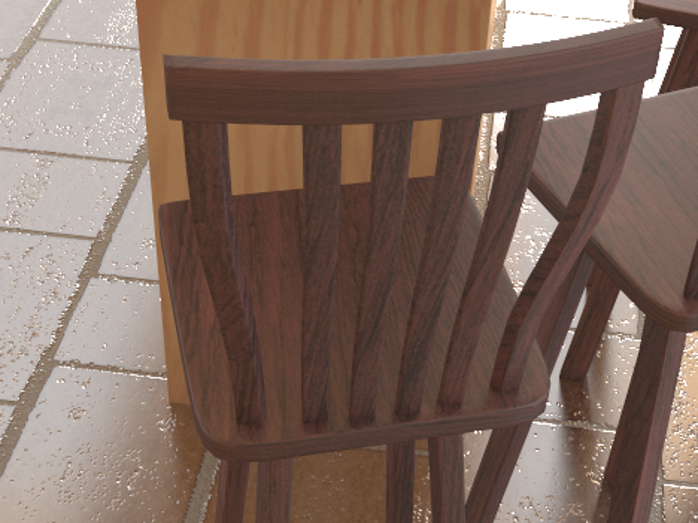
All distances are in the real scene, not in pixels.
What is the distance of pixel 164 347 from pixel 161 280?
165mm

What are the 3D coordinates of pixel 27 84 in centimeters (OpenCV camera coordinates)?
(-83, -46, 344)

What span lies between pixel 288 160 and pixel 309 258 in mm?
1033

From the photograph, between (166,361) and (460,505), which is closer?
(460,505)

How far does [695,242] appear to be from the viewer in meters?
1.61

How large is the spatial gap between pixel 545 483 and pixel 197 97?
1.58 metres

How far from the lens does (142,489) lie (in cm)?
240

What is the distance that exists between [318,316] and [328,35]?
880 mm

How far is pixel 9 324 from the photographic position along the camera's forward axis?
273 cm

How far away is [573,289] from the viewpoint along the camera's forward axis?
1.86 meters

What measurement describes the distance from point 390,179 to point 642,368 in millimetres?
751

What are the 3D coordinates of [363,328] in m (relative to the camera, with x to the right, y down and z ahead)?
(0.01, 0.06, 1.25)

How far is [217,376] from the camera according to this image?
55.5 inches

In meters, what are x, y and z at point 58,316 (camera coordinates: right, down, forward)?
(-0.60, 0.11, 2.75)

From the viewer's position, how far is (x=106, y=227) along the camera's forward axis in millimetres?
2989

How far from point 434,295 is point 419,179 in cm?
49

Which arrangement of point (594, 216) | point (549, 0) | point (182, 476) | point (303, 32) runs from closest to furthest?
point (594, 216) < point (303, 32) < point (182, 476) < point (549, 0)

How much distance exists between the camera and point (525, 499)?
240 cm

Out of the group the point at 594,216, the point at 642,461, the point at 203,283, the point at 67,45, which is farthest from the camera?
the point at 67,45

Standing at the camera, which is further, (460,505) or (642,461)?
(642,461)

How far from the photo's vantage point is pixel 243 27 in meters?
2.03

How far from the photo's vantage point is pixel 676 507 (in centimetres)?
239

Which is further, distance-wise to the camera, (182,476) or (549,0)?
(549,0)
